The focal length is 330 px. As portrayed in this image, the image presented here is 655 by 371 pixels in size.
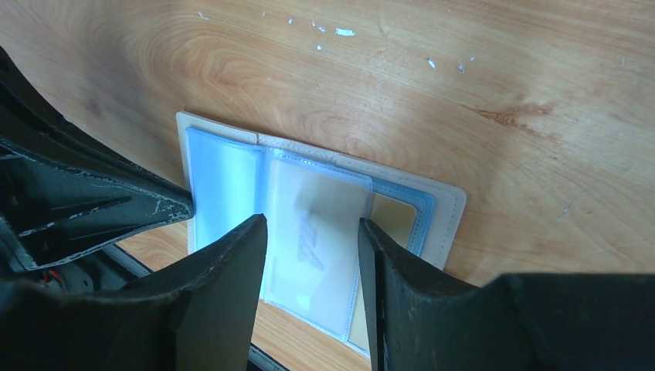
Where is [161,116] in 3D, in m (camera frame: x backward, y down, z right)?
(-0.204, -0.042, -0.100)

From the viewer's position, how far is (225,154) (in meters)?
0.182

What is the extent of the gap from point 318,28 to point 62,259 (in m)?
0.174

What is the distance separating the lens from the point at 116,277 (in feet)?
0.980

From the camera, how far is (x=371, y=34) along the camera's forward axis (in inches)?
5.22

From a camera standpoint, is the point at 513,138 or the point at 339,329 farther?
the point at 339,329

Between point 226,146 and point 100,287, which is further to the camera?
point 100,287

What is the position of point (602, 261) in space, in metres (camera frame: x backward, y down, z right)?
(-0.120, 0.029, 0.102)

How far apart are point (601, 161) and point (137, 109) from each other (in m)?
0.242

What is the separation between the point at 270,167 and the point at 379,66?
0.243ft

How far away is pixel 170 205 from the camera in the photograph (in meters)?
0.192

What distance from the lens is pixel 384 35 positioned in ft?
0.429

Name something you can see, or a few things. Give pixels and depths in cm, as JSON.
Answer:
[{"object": "tan card", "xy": [394, 220], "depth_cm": 15.1}]

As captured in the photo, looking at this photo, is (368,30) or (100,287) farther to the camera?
(100,287)

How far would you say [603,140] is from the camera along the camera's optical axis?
0.109 meters

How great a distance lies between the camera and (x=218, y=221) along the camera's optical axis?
199 mm

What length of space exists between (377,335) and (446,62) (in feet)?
0.322

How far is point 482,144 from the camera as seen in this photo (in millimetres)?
127
